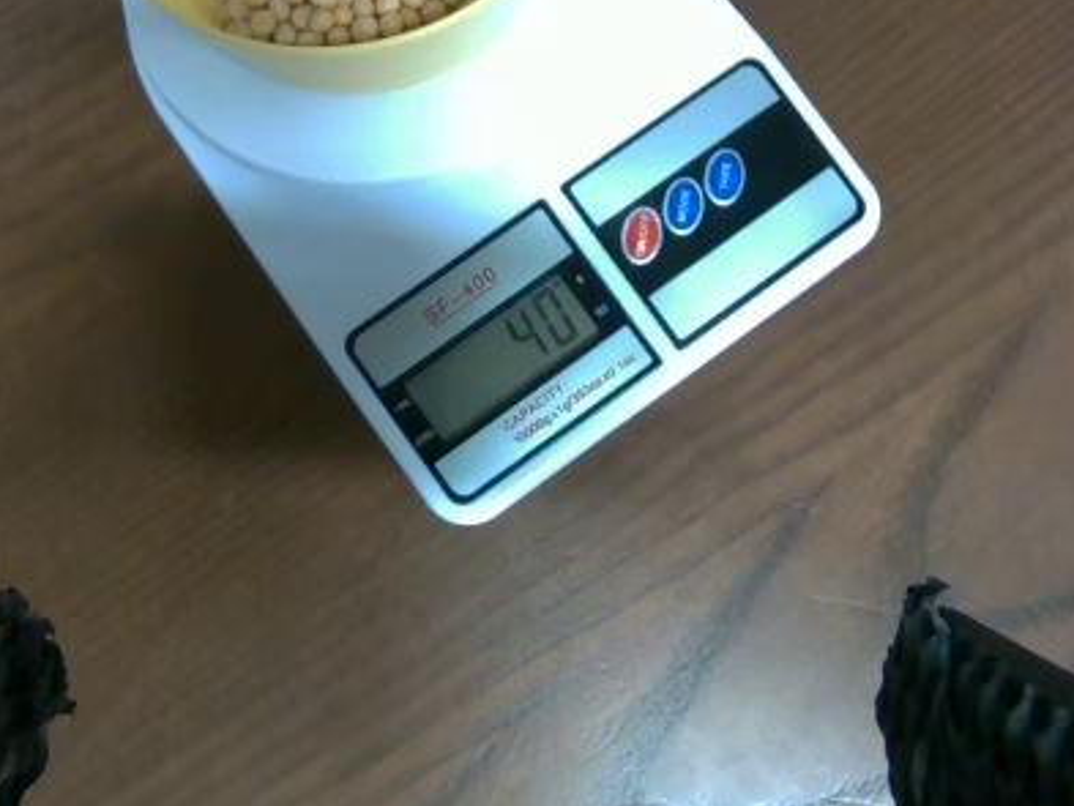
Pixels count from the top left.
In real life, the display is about 2.0 inches long.
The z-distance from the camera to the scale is 9.6 inches.
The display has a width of 0.8 inches.
